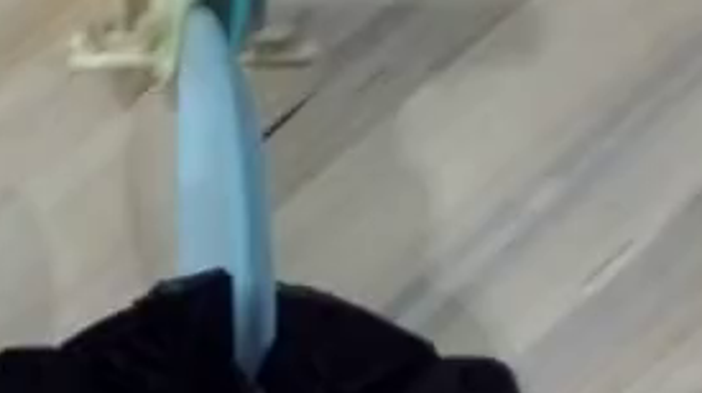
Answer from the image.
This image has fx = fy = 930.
what is distance of the surface at x=629, y=172 to the camera
[centimeters]
Estimated at 52.8 centimetres.
What is the distance between the camera and the surface at x=493, y=215? [centimeters]
About 51.4 centimetres.
Looking at this photo, what's the depth of the surface at x=24, y=340? [centimeters]
Around 46.9 centimetres.
From where this photo was taken, how far away is the surface at x=169, y=172? [centimeters]
The depth is 48.5 centimetres.
